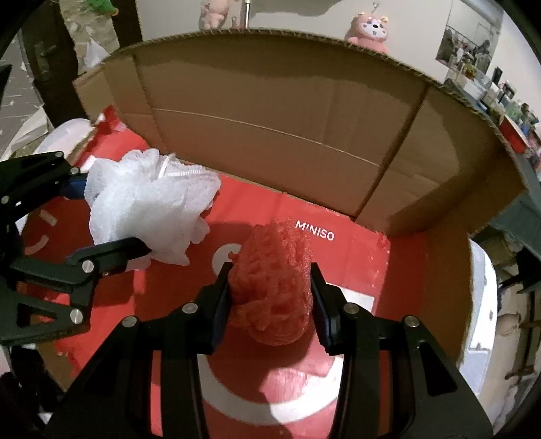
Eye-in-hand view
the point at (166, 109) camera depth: 6.2 inches
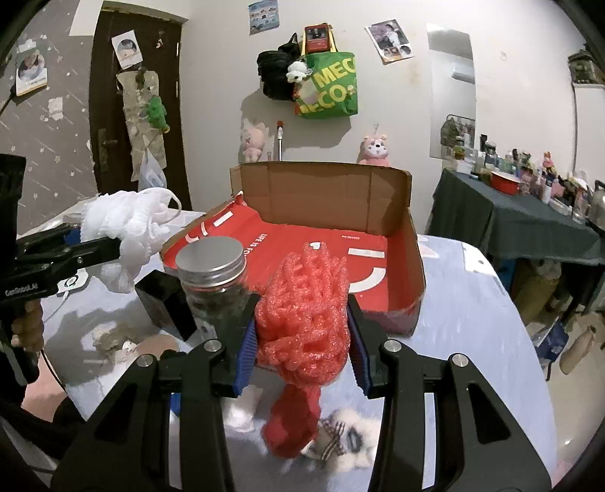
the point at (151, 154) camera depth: 49.5 inches
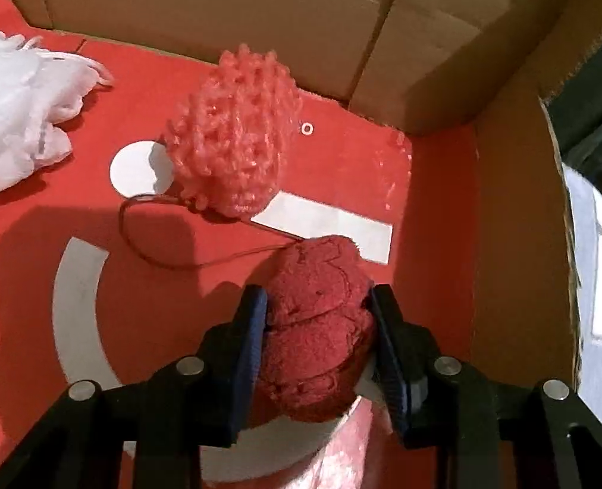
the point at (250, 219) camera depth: 6.2 inches
